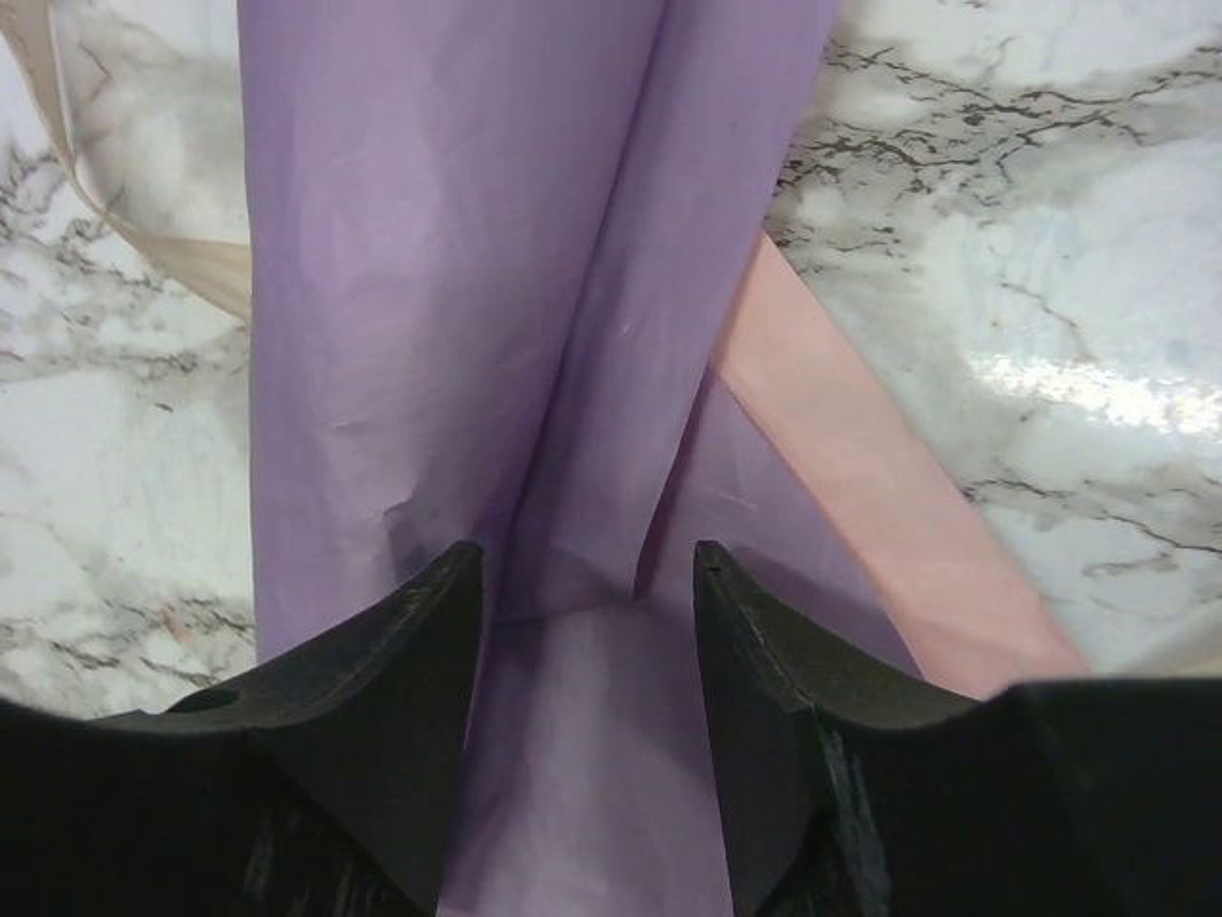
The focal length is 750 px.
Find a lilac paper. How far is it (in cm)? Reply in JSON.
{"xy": [510, 195], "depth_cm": 13.5}
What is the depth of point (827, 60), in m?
0.163
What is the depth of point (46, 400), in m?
0.245
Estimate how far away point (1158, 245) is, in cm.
14.4
